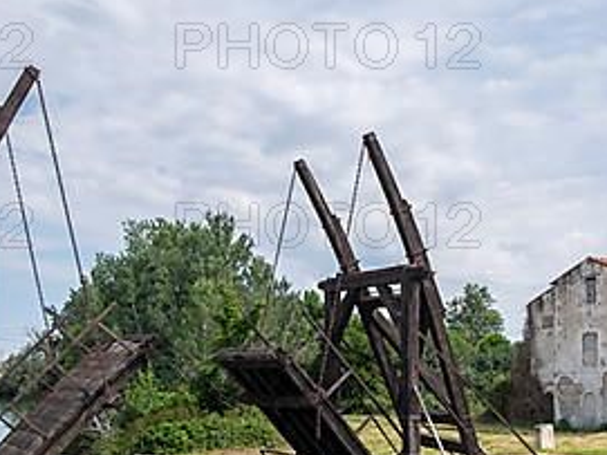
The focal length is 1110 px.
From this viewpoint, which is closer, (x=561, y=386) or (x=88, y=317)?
(x=88, y=317)

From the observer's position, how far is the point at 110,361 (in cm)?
1437

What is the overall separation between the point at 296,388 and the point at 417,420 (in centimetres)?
188

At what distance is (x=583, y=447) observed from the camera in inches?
947

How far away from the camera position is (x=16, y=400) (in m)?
14.5

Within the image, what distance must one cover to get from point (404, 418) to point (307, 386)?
1701 mm

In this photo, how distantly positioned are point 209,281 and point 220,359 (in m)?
31.3

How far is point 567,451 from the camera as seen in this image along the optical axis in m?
22.5

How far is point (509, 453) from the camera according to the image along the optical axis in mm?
21696

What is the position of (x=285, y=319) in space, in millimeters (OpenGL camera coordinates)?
(-688, -3591, -43228)

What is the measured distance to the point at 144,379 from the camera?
34722 millimetres

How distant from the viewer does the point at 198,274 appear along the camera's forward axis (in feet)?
169

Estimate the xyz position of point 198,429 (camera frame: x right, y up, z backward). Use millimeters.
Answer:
(-2689, -5173, -28439)

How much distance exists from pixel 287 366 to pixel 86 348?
108 inches

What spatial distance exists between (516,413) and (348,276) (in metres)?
20.8

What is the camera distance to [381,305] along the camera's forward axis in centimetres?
1759

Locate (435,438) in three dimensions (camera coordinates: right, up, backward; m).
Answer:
(2.04, -3.25, -16.86)

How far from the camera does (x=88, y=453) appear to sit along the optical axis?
31.5 m

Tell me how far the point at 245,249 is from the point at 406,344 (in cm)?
3909

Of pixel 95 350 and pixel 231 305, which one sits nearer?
pixel 95 350
